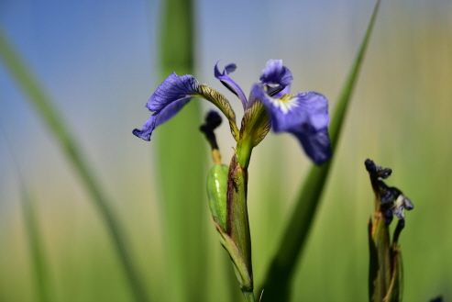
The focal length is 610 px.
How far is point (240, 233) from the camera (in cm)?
24.0
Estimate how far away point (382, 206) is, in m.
0.262
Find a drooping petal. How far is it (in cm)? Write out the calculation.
Position in the image: (180, 98)
Edges: (147, 106), (224, 96)
Size in pixels = sqrt((224 - 147)^2 + (106 - 96)^2) = 78 px
Actual size ≈ 3.3 cm
Distance = focal length * actual size / size in pixels = 610 * 3.3 / 78 = 25.8 cm
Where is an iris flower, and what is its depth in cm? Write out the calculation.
Position in the image: (256, 109)
Edges: (151, 96), (327, 120)
Size in pixels = sqrt((327 - 151)^2 + (120 - 96)^2) = 178 px
Actual size ≈ 7.2 cm
Distance = focal length * actual size / size in pixels = 610 * 7.2 / 178 = 24.7 cm
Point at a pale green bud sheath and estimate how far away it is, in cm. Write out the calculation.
Position in the image: (239, 222)
Edges: (234, 154), (245, 296)
Size in pixels = sqrt((245 - 234)^2 + (296 - 154)^2) = 142 px
Actual size ≈ 5.6 cm
Distance = focal length * actual size / size in pixels = 610 * 5.6 / 142 = 24.1 cm
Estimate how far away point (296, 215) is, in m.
0.288
